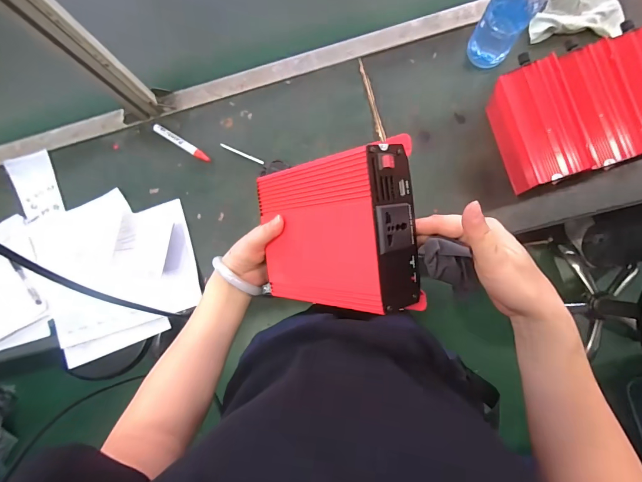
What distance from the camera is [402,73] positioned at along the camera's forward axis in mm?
640

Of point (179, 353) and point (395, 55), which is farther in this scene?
point (395, 55)

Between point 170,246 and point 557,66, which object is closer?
point 557,66

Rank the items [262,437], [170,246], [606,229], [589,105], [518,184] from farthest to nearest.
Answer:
[606,229] > [170,246] > [518,184] > [589,105] > [262,437]

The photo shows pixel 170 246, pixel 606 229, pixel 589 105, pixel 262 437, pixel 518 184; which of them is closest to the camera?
pixel 262 437

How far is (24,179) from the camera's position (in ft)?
2.254

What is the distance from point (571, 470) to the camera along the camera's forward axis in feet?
0.905

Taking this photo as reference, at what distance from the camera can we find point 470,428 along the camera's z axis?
0.227 meters

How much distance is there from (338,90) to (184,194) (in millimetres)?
361

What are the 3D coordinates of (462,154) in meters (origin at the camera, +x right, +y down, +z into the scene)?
(0.266, -0.161, 0.639)

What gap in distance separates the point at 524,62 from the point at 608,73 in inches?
4.07

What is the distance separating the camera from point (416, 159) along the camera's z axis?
0.648m

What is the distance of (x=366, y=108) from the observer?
2.100 feet

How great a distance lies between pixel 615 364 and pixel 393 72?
48.15 inches

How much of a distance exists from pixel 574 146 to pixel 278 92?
1.629 feet

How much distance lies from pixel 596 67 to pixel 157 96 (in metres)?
0.718

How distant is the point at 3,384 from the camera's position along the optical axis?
127.9cm

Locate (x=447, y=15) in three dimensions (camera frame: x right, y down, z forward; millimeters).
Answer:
(234, -416, 629)

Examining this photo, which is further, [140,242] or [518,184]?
[140,242]

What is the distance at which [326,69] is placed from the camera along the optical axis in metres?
0.655

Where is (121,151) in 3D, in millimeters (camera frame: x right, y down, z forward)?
(-398, -178, 680)

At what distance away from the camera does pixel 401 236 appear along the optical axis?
11.79 inches

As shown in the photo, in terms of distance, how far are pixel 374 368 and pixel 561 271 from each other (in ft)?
4.078
